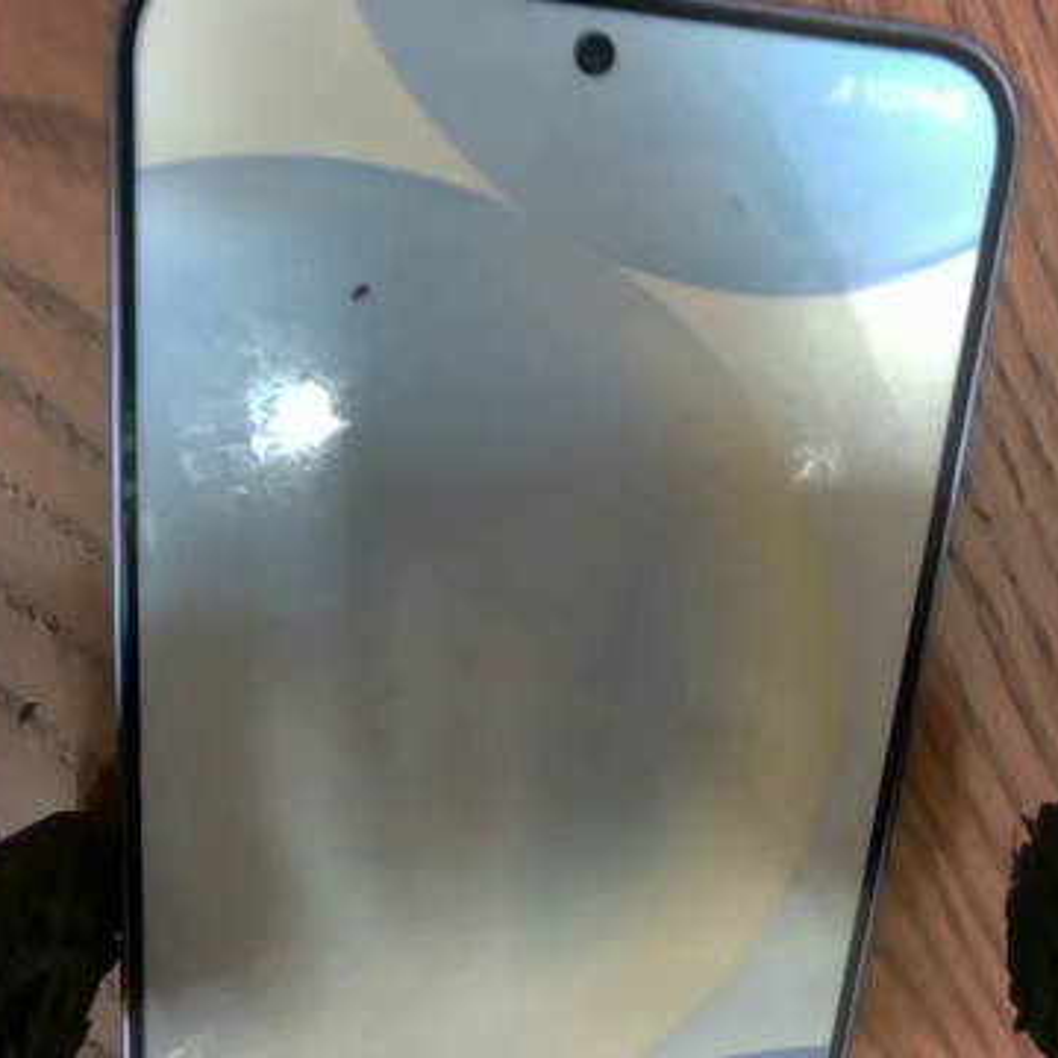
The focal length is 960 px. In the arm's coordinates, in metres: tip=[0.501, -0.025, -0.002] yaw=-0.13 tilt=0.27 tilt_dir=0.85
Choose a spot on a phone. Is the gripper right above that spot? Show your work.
Phone: pixel (556, 251)
Where the gripper would land: (566, 868)
Error right in the picture ≈ -0.002 m
Error up in the picture ≈ 0.058 m
Picture right, in the arm's axes = (cos(yaw), sin(yaw)) = (cos(-0.13), sin(-0.13)) = (0.992, -0.130)
Picture up, in the arm's axes = (-sin(yaw), cos(yaw)) = (0.130, 0.992)
Move = error right × picture right + error up × picture up = -0.002 × (0.992, -0.130) + 0.058 × (0.130, 0.992) = (0.006, 0.058) m
New position = tip + move = (0.501, -0.025) + (0.006, 0.058) = (0.507, 0.033) m
Distance to move = √(0.006² + 0.058²) = 0.058 m
Lined up (within 0.02 m)? 0.058 ≥ 0.02, so no
